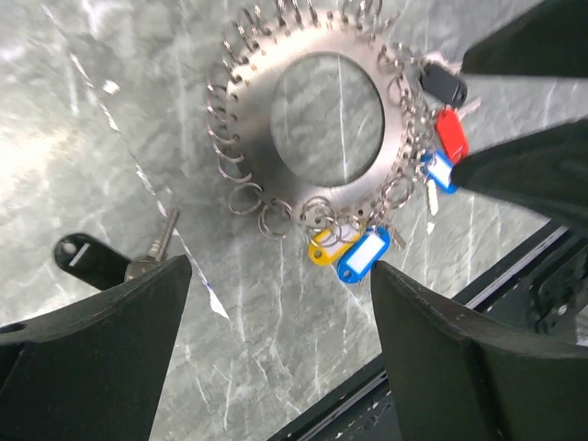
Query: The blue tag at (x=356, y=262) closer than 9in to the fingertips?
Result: Yes.
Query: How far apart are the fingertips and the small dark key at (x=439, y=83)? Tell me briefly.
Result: 8.2in.
